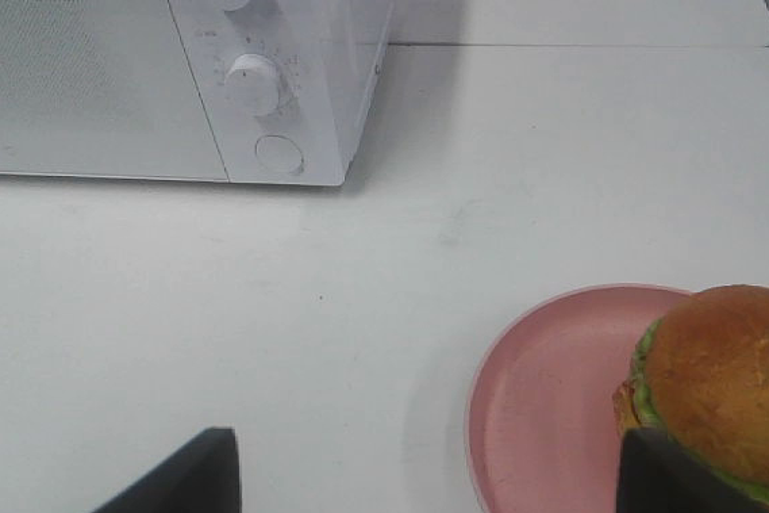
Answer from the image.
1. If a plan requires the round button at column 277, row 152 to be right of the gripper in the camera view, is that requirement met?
no
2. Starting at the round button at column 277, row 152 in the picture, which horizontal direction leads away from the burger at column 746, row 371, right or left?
left
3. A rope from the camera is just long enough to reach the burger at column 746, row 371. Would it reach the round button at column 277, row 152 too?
no
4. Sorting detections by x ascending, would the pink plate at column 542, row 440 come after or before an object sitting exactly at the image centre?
after
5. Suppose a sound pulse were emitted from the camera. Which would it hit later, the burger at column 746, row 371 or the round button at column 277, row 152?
the round button
